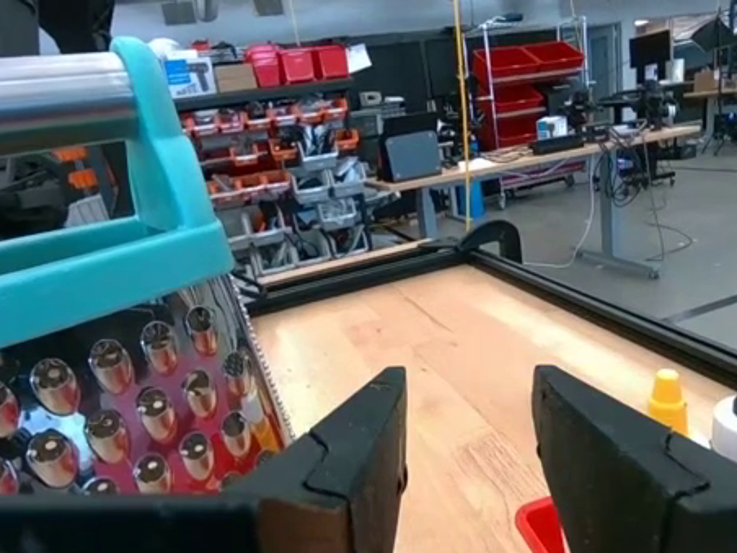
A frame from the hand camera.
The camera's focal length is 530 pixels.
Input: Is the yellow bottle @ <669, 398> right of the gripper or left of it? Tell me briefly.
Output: With respect to the fingers, the yellow bottle @ <669, 398> is located on the right.
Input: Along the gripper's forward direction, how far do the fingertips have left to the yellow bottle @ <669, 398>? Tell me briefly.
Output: To be level with the yellow bottle @ <669, 398>, the gripper must still advance 4.6 centimetres.
